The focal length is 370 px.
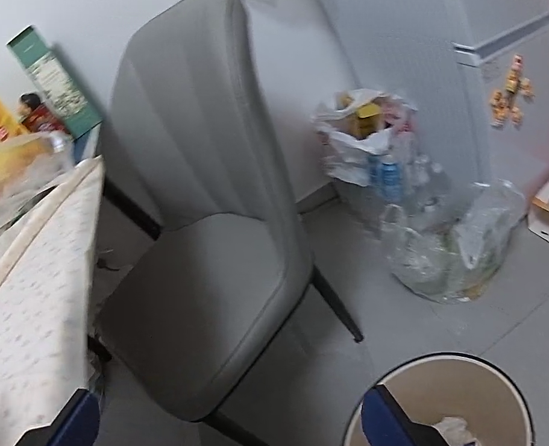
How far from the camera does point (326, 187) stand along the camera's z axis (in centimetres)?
134.1

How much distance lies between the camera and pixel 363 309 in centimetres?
101.3

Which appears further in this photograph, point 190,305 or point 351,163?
point 351,163

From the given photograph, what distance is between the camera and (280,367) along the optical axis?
3.235ft

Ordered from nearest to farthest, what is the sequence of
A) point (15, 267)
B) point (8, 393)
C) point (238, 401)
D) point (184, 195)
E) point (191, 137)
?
point (8, 393)
point (15, 267)
point (191, 137)
point (184, 195)
point (238, 401)

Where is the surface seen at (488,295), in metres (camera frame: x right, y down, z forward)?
(0.581, 0.165, 0.864)

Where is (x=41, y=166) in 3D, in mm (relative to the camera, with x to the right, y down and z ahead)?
(-376, -110, 521)

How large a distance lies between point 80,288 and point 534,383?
912 millimetres

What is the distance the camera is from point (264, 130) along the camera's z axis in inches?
19.79

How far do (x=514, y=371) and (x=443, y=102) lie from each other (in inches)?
26.03

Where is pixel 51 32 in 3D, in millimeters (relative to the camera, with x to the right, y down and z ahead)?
(-575, -559, 786)

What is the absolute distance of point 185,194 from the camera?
83.6 cm

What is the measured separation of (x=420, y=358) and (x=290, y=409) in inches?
22.47

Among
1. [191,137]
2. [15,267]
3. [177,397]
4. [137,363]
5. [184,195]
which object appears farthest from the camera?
[184,195]

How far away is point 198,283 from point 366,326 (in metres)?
0.51

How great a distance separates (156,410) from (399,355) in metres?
0.78

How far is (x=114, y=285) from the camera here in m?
1.23

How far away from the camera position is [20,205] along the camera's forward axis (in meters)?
0.46

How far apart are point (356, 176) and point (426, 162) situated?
0.687ft

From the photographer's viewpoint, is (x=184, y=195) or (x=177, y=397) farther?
(x=184, y=195)

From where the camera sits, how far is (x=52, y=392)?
21.0cm

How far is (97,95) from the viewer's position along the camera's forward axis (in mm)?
923
